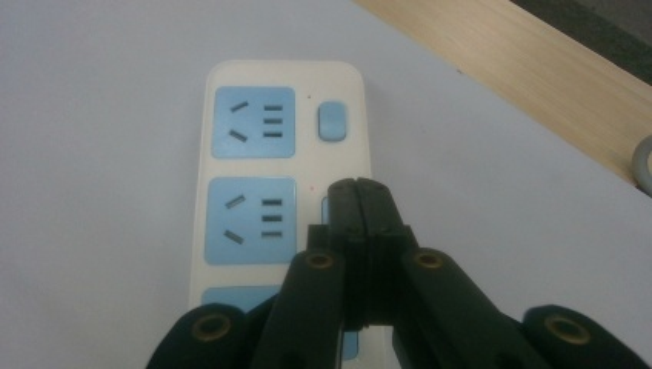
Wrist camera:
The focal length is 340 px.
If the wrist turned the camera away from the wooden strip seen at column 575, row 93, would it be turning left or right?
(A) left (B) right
A
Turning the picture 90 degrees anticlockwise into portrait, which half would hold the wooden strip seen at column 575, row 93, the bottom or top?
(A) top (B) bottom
A
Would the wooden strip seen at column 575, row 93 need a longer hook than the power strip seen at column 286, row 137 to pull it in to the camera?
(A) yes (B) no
A
